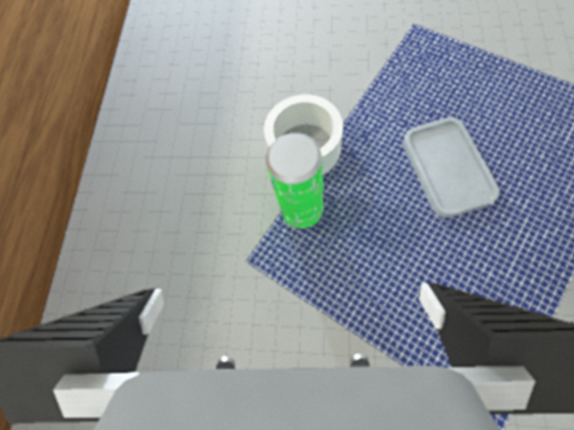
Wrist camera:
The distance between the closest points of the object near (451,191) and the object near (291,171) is 12.6 cm.
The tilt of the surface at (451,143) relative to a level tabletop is 0 degrees.
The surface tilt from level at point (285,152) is 0 degrees.
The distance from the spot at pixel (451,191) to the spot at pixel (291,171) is 22.8 cm.
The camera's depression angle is 68 degrees.
